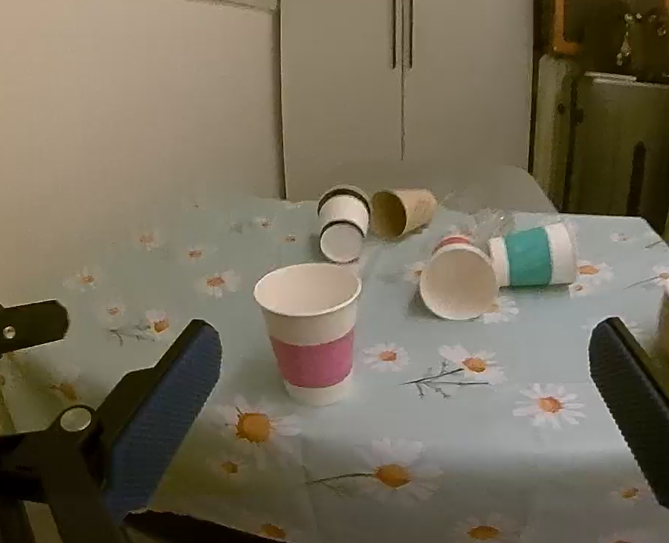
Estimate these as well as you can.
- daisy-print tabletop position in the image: (483, 420)
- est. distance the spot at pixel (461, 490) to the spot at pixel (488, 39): 64 inches.
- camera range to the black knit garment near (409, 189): Not found.
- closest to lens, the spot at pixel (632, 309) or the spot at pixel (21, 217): The spot at pixel (632, 309).
